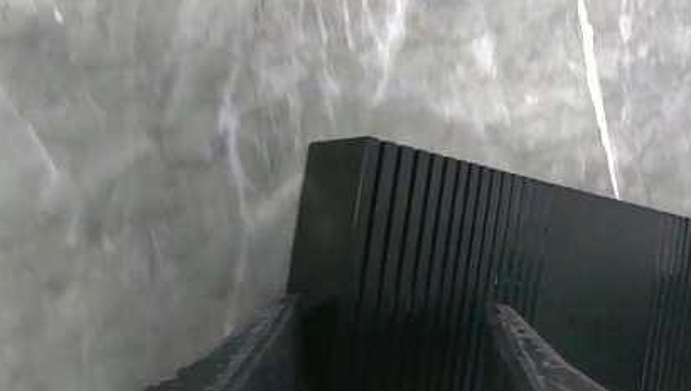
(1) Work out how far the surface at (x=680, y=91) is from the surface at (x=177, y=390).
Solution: 188 millimeters.
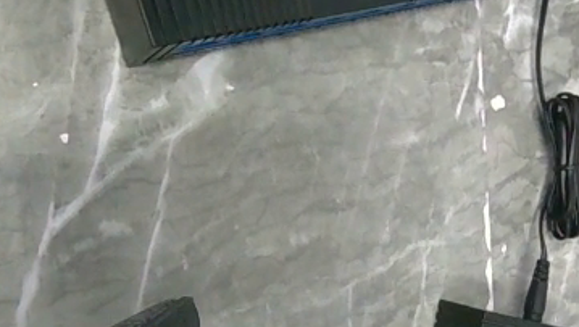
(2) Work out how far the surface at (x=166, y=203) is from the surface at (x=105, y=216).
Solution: 18 millimeters.
